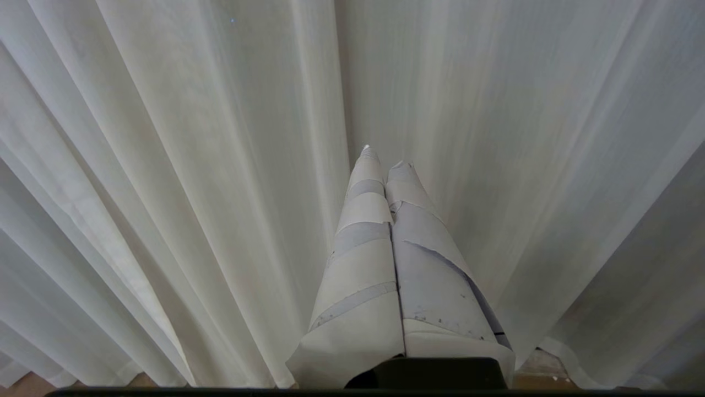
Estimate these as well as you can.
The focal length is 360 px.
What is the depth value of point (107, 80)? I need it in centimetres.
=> Point (107, 80) sits about 39.2 cm away.
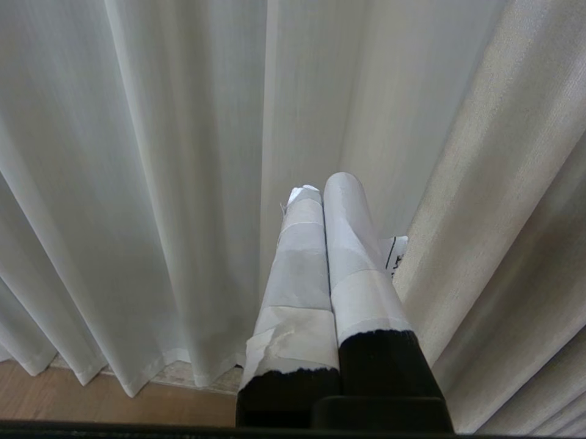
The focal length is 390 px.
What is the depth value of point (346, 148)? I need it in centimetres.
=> Point (346, 148) sits about 45.2 cm away.
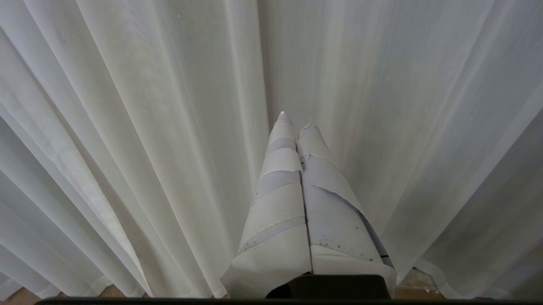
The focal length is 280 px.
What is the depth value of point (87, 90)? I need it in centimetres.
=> Point (87, 90) sits about 42.1 cm away.
